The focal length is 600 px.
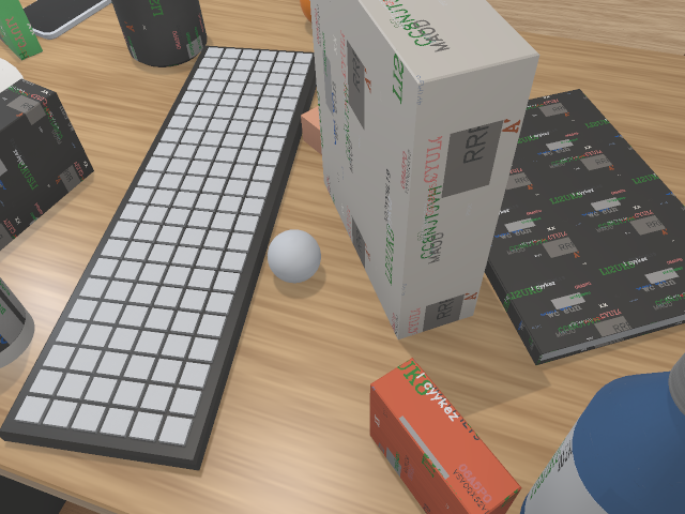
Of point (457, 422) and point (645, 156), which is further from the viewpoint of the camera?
point (645, 156)

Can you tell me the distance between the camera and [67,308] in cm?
42.8

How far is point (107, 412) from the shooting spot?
1.238ft

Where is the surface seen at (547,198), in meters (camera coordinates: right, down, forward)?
(0.164, -0.047, 0.478)

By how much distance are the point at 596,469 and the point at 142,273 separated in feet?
1.09

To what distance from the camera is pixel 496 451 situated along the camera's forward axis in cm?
36.8

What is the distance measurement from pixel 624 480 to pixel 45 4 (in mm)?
772

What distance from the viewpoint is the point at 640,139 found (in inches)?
21.33

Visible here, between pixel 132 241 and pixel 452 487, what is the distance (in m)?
0.30

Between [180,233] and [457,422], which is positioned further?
[180,233]

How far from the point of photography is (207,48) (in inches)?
24.84

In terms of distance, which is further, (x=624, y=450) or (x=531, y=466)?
(x=531, y=466)

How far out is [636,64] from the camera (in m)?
0.61

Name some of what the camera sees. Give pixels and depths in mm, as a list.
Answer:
- book (584, 236): 453 mm
- ball (293, 256): 424 mm
- box (420, 142): 280 mm
- keyboard (173, 271): 443 mm

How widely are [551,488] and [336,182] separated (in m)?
0.27

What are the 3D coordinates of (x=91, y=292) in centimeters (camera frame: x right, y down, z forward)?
(-18.2, 2.6, 43.3)

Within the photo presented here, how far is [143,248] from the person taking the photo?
457mm

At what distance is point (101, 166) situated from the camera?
0.54 meters
